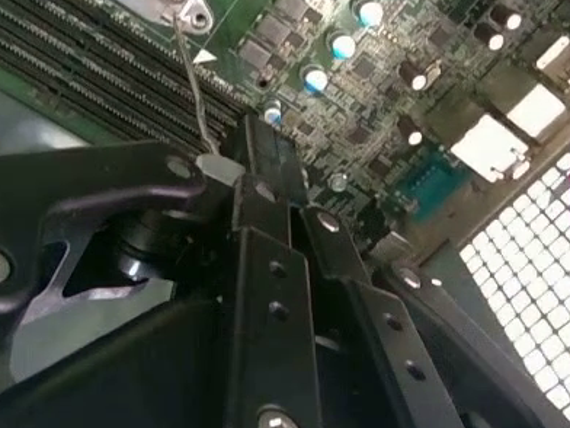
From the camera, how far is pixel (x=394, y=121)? ~22.7 centimeters
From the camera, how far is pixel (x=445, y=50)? ~21.3 centimeters
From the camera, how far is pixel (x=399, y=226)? ~24.1 centimeters
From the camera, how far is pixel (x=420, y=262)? ~22.7 centimeters
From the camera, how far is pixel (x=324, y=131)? ~22.6 centimeters
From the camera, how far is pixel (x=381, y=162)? ~23.5 centimeters
